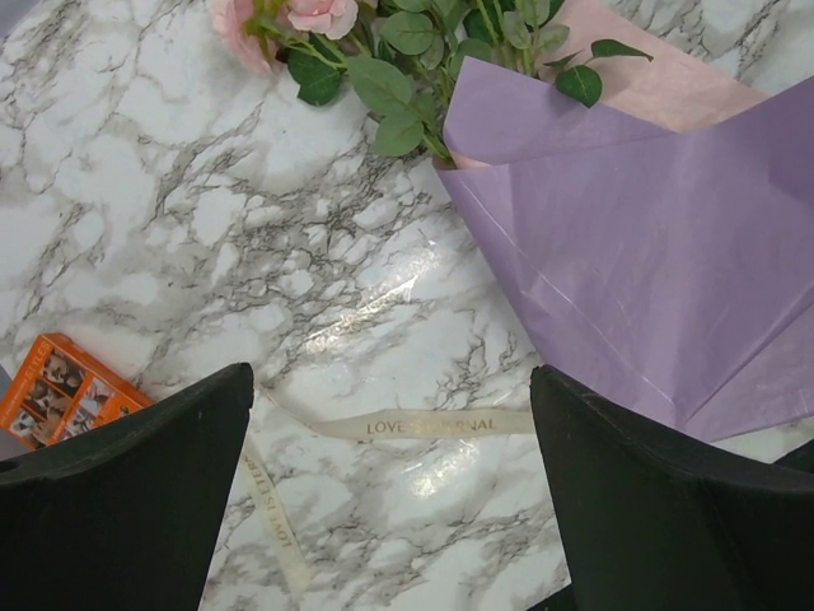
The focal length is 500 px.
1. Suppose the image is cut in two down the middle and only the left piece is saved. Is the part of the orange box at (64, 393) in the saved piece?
yes
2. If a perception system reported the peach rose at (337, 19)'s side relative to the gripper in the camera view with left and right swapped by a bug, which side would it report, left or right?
right
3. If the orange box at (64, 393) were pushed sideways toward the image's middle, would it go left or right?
right
